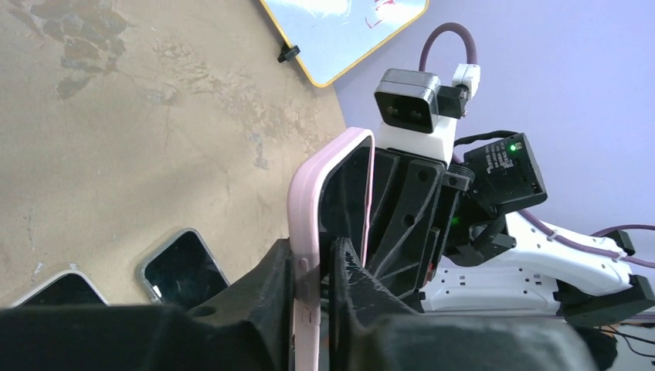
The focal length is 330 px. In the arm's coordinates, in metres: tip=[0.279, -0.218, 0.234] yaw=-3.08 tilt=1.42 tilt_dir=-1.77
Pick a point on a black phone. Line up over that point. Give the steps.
Black phone: at (66, 290)
Going straight down, the gripper lands at: (77, 284)
Error right in the image ≈ -0.005 m
Error up in the image ≈ -0.005 m
Image right, in the arm's axes = (cos(yaw), sin(yaw)) = (cos(-3.08), sin(-3.08)) = (-0.998, -0.062)
Image up, in the arm's axes = (-sin(yaw), cos(yaw)) = (0.062, -0.998)
Move = error right × image right + error up × image up = -0.005 × (-0.998, -0.062) + (-0.005) × (0.062, -0.998) = (0.005, 0.005) m
Target = tip + move = (0.279, -0.218) + (0.005, 0.005) = (0.284, -0.213) m
Distance to move = √(0.005² + 0.005²) = 0.007 m
Lined up to begin with (within 0.02 m)? 0.007 < 0.02, so yes
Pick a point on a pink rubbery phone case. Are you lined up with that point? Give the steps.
Pink rubbery phone case: at (303, 197)
Going straight down, the gripper lands at: (77, 284)
Error right in the image ≈ -0.033 m, ignoring height (the point only appears right of the landing spot because of the viewpoint)
Error up in the image ≈ 0.007 m
Image right, in the arm's axes = (cos(yaw), sin(yaw)) = (cos(-3.08), sin(-3.08)) = (-0.998, -0.062)
Image up, in the arm's axes = (-sin(yaw), cos(yaw)) = (0.062, -0.998)
Move = error right × image right + error up × image up = -0.033 × (-0.998, -0.062) + 0.007 × (0.062, -0.998) = (0.033, -0.005) m
Target = tip + move = (0.279, -0.218) + (0.033, -0.005) = (0.312, -0.223) m
Distance to move = √(0.033² + (-0.005)²) = 0.033 m
Lined up (within 0.02 m)? 0.033 ≥ 0.02, so no
